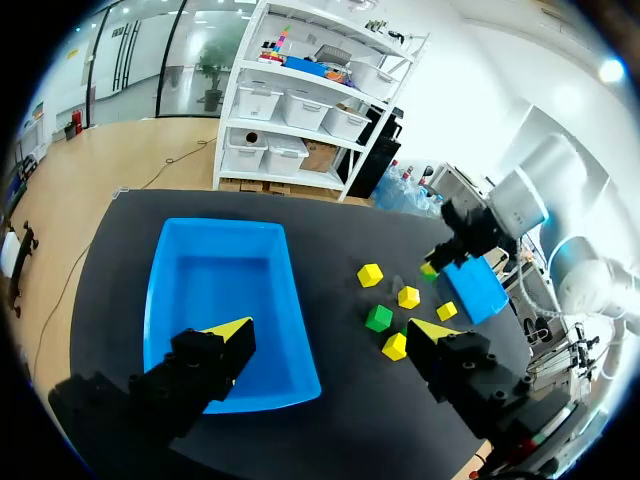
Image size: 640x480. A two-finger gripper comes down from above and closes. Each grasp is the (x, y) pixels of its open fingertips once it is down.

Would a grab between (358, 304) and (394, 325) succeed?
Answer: Yes

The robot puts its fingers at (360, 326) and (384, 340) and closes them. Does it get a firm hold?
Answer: No

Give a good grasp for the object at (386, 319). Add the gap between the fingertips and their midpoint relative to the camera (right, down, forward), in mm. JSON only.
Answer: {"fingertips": [[369, 303], [378, 339]], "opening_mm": 65, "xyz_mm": [72, 125, 323]}

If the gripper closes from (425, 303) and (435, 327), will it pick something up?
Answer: No

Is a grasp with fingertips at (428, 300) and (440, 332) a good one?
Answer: No

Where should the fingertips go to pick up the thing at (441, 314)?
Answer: [[439, 303], [448, 323]]

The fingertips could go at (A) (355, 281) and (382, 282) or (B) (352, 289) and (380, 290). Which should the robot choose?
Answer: A

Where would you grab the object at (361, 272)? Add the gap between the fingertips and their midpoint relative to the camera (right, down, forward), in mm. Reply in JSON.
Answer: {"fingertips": [[349, 264], [385, 290]], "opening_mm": 84, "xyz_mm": [70, 61, 382]}

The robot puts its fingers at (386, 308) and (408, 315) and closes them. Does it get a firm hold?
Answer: No

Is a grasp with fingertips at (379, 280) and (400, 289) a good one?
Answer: No

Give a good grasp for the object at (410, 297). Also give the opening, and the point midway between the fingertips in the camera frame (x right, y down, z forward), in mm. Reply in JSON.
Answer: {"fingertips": [[394, 293], [417, 307]], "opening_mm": 60, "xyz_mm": [148, 109, 382]}

